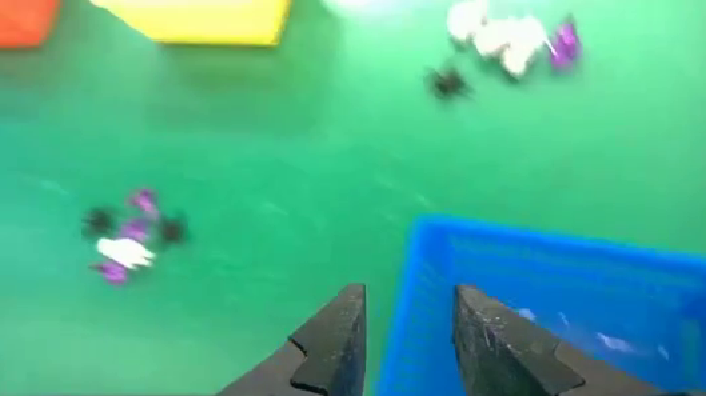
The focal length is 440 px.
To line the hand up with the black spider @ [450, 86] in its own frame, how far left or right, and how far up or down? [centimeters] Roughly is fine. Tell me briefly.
Shift 4 cm to the right and 5 cm up.

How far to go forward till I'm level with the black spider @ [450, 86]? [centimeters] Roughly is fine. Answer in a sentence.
The axial distance from the jaws to the black spider @ [450, 86] is 23 cm.

